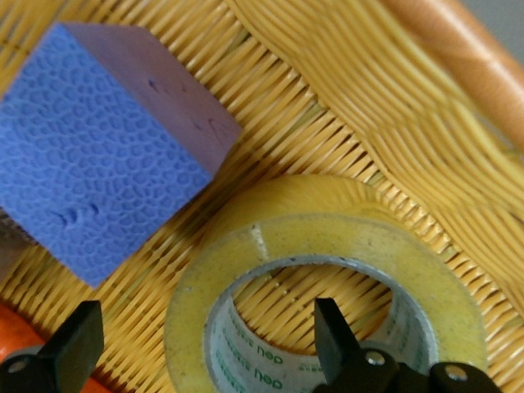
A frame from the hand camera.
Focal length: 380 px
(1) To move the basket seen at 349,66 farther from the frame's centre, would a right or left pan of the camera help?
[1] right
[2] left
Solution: 2
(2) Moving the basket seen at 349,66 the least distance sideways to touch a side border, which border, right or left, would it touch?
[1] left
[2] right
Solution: 2
